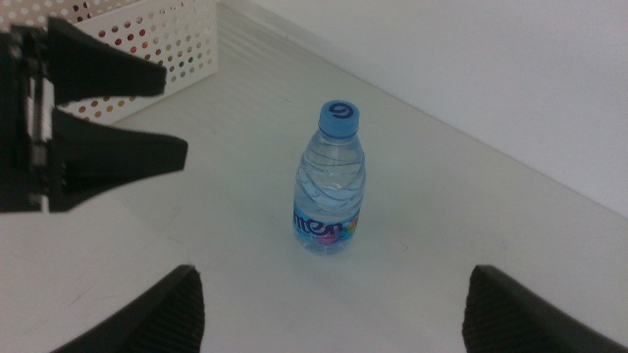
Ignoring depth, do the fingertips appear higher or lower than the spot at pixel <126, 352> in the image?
higher
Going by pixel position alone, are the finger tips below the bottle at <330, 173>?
yes
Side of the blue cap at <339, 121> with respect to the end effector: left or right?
right
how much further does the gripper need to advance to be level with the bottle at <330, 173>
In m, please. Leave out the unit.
0.238
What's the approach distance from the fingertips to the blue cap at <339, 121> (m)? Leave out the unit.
0.223
